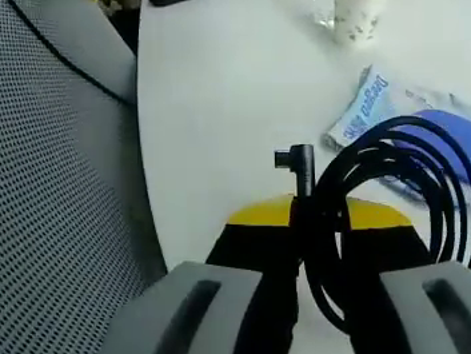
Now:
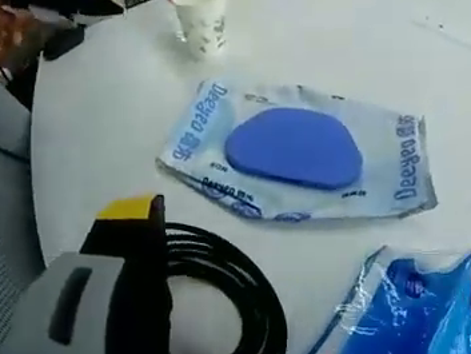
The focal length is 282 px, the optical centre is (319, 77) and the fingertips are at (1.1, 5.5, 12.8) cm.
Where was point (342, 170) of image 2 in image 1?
out of view
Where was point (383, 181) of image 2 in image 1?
out of view
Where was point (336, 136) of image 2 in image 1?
out of view
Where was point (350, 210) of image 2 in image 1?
out of view
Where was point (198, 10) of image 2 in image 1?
[362, 1]
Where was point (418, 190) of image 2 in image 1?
out of view
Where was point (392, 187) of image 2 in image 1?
out of view
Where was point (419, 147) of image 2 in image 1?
out of view
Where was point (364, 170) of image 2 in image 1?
out of view
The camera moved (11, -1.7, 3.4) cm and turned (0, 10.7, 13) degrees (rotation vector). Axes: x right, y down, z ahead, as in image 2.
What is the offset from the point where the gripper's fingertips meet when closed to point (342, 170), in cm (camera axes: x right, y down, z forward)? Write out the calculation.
In image 1: out of view, so can't triangulate
Estimated depth: about 20.5 cm
Right of the camera: about 1.7 cm
Down from the camera: about 7.0 cm
From the fingertips = (right, down, depth) - fingertips = (1.7, 7.0, 20.5) - (1.1, 5.5, 12.8) = (0.6, 1.5, 7.7) cm
Between the fingers? no
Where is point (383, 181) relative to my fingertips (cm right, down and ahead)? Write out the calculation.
In image 1: out of view, so can't triangulate
Estimated depth: about 19.6 cm
Right of the camera: about 4.8 cm
Down from the camera: about 7.7 cm
From the fingertips = (right, down, depth) - fingertips = (4.8, 7.7, 19.6) - (1.1, 5.5, 12.8) = (3.7, 2.2, 6.8) cm
Between the fingers? no
